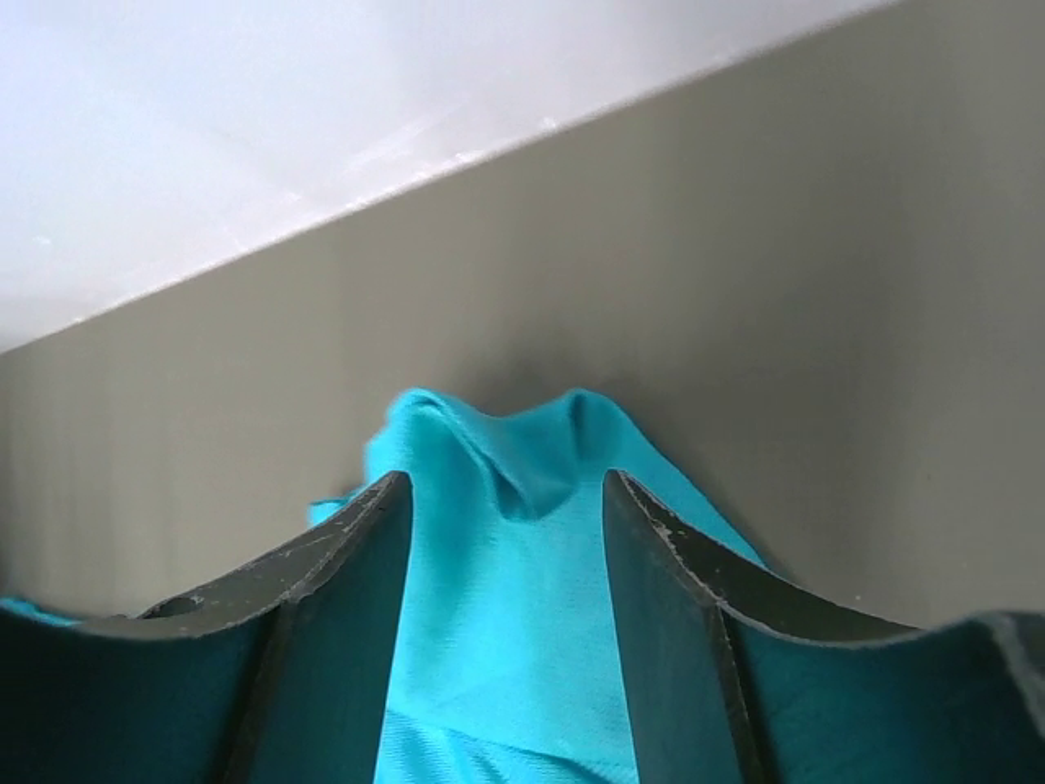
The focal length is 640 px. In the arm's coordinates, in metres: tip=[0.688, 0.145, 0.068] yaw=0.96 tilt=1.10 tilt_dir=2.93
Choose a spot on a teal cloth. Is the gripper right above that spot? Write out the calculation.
Teal cloth: pixel (506, 693)
Where the gripper would land: (540, 482)
Error right in the image ≈ -0.021 m
Error up in the image ≈ -0.060 m
Image right, in the arm's axes = (cos(yaw), sin(yaw)) = (cos(0.96), sin(0.96)) = (0.574, 0.819)
Image up, in the arm's axes = (-sin(yaw), cos(yaw)) = (-0.819, 0.574)
Move = error right × image right + error up × image up = -0.021 × (0.574, 0.819) + (-0.060) × (-0.819, 0.574) = (0.037, -0.052) m
Goal = tip + move = (0.688, 0.145) + (0.037, -0.052) = (0.725, 0.093) m
Distance to move = √(0.037² + (-0.052)²) = 0.064 m
Lined up (within 0.02 m)? 0.064 ≥ 0.02, so no
